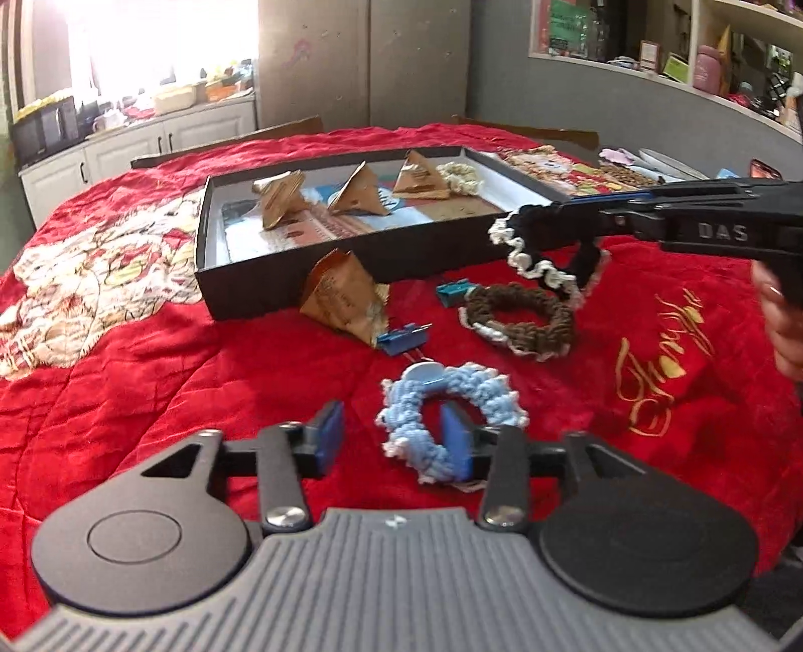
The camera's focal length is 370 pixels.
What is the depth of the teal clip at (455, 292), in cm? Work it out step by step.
Actual span ≈ 2.4 cm
Opposite edges: (438, 297), (473, 289)
Apparent span = √((473 - 438)² + (297 - 289)²) = 36 px
Depth = focal length · actual span / apparent span = 370 · 2.4 / 36 = 24.7 cm
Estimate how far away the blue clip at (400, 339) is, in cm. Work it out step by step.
Actual span ≈ 3.0 cm
Opposite edges: (379, 348), (428, 330)
Apparent span = √((428 - 379)² + (348 - 330)²) = 52 px
Depth = focal length · actual span / apparent span = 370 · 3.0 / 52 = 21.3 cm
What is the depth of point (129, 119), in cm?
133.3
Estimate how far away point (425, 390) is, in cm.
16.1
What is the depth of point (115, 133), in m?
1.24
